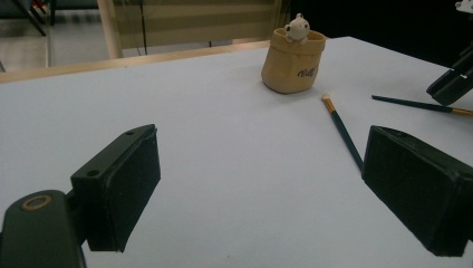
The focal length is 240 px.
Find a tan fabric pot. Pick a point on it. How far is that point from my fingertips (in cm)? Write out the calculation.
Where the fingertips would meet: pixel (257, 138), depth ≈ 11.2 cm
Tan fabric pot: pixel (289, 70), depth ≈ 33.5 cm
Forward = object depth - fingertip depth = 33.5 - 11.2 = 22.3 cm
Right of the fingertips ≈ 6.3 cm
Down from the fingertips ≈ -8.9 cm
Total distance = √(forward² + right² + down²) = √(22.3² + 6.3² + (-8.9)²) = 24.8 cm
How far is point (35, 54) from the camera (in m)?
2.104
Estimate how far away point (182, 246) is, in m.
0.164
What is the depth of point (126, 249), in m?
0.159
